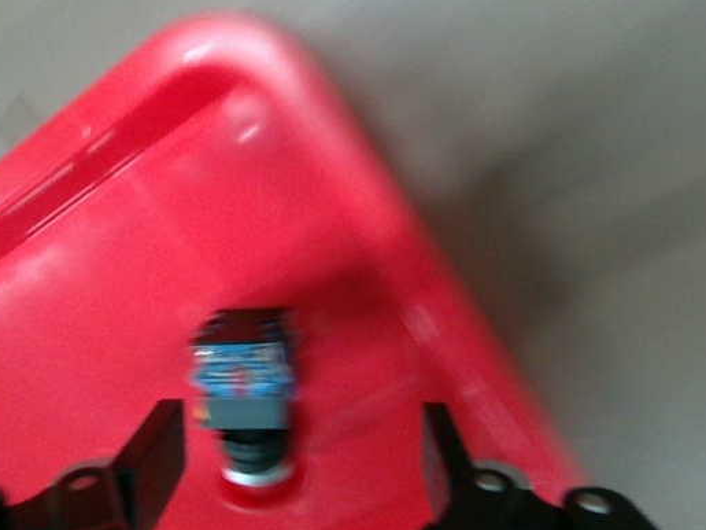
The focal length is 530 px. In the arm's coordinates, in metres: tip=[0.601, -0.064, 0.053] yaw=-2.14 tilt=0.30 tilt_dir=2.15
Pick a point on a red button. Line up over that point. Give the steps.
Red button: pixel (247, 401)
Where the gripper would land: (328, 320)
Error right in the image ≈ -0.029 m
Error up in the image ≈ -0.022 m
Image right, in the arm's axes = (cos(yaw), sin(yaw)) = (cos(-2.14), sin(-2.14)) = (-0.539, -0.842)
Image up, in the arm's axes = (-sin(yaw), cos(yaw)) = (0.842, -0.539)
Move = error right * image right + error up * image up = -0.029 * (-0.539, -0.842) + (-0.022) * (0.842, -0.539) = (-0.003, 0.036) m
Target = tip + move = (0.601, -0.064) + (-0.003, 0.036) = (0.598, -0.028) m
Distance to move = sqrt((-0.003)^2 + 0.036^2) = 0.036 m
Lined up already (within 0.02 m)? 0.036 >= 0.02, so no
